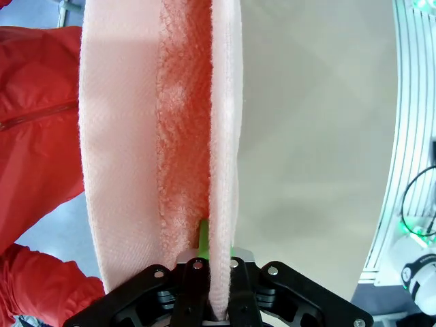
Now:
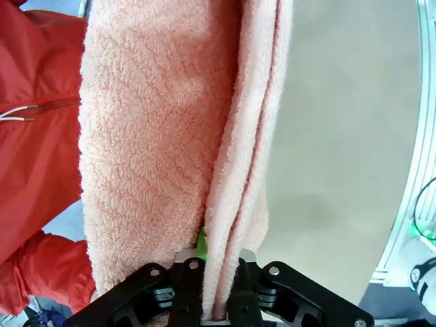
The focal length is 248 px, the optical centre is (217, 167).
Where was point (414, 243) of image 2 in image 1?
[404, 241]
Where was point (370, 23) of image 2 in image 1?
[339, 14]
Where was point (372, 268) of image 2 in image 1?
[360, 269]
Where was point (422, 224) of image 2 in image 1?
[411, 220]
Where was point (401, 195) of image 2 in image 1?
[384, 194]
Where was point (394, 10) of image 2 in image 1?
out of view
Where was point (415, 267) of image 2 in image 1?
[406, 266]
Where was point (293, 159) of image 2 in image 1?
[264, 163]
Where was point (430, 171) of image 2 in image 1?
[417, 165]
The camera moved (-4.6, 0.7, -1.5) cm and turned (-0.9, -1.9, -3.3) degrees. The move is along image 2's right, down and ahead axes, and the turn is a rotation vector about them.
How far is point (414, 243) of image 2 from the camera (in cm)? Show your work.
In image 1: (404, 241)
Lens distortion: too large to triangulate
Depth by eye: about 54.8 cm
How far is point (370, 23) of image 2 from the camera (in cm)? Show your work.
In image 1: (339, 14)
Lens distortion: too large to triangulate
Depth by eye: about 37.4 cm
